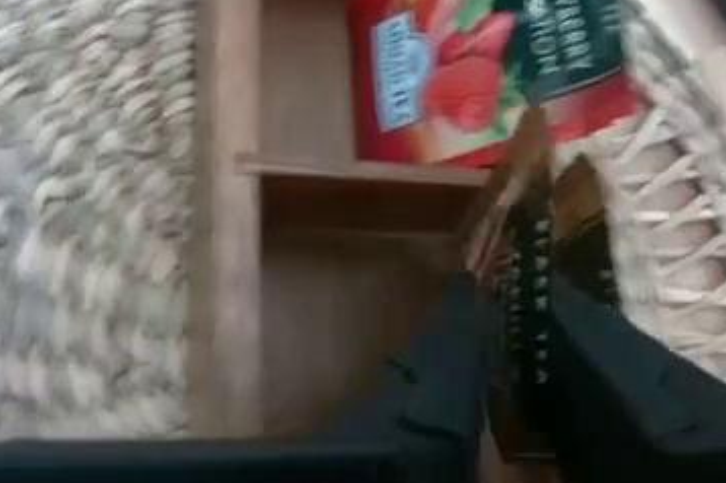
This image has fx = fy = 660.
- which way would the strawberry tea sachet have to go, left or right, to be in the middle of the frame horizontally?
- Left.
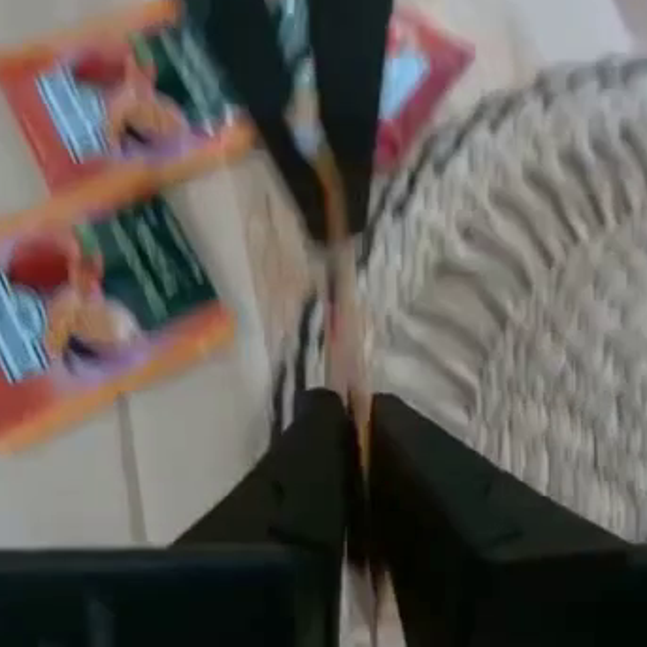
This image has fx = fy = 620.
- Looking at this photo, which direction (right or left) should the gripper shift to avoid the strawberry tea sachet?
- Right.
